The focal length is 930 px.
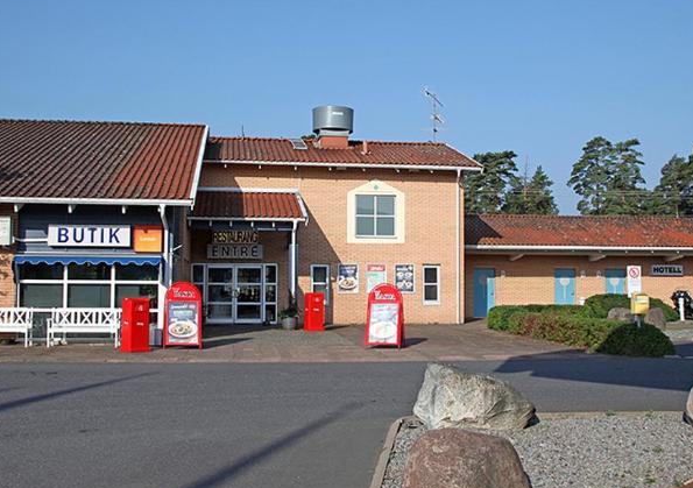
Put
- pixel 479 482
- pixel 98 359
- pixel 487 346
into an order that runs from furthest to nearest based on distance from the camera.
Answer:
pixel 487 346
pixel 98 359
pixel 479 482

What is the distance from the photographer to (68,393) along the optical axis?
46.2ft

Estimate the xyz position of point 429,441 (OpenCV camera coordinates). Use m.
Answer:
(0.64, 1.53, 7.15)

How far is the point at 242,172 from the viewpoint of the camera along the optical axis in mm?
31267

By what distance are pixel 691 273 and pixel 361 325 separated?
15457 mm

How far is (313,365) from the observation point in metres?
18.7

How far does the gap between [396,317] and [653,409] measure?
442 inches

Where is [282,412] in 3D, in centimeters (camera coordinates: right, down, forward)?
(-83, 221, 1222)

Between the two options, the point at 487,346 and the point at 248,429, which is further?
the point at 487,346

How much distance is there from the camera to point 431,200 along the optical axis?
31648 millimetres

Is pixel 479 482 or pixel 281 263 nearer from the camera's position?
pixel 479 482

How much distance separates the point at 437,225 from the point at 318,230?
4.09m

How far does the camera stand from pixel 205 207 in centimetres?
2902

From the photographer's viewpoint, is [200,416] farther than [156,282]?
No

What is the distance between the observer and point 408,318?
31.4 meters

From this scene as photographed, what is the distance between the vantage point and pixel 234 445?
9966 mm

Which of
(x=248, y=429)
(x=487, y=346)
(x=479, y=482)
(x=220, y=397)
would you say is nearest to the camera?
(x=479, y=482)

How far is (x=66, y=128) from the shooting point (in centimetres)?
3112

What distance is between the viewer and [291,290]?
2834cm

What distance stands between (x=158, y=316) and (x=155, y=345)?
5.29 ft

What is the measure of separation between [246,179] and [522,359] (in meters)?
14.3

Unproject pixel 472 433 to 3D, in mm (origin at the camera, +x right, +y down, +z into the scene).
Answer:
(979, 1477, 7191)

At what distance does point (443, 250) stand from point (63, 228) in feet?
43.5
